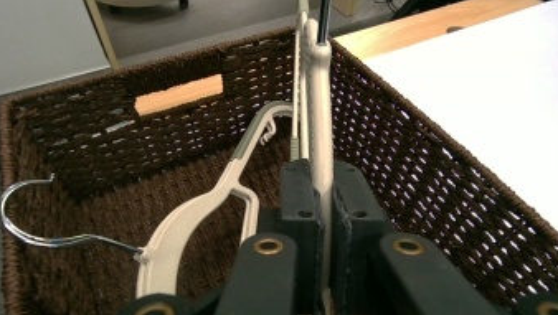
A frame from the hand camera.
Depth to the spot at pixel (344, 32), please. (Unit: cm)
175.0
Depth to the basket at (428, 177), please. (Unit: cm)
26.4
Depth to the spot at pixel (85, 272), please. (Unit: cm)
27.4
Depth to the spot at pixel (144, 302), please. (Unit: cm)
6.1
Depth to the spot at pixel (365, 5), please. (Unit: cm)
191.4
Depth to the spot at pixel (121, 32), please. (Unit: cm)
165.7
